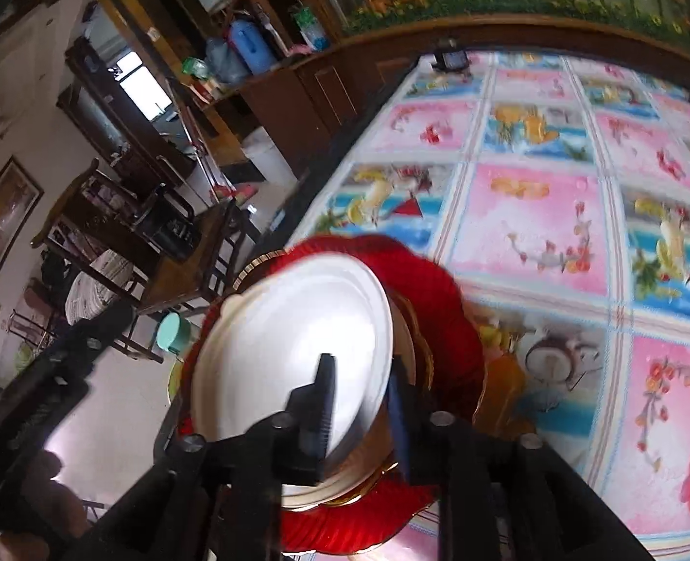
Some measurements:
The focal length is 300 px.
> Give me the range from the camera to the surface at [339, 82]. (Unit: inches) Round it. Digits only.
47
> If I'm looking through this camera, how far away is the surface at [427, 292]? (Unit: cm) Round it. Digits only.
16
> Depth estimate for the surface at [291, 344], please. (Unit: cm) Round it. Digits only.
17
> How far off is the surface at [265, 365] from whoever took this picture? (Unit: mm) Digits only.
173
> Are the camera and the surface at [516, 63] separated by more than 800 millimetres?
no
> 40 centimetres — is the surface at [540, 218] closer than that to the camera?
yes
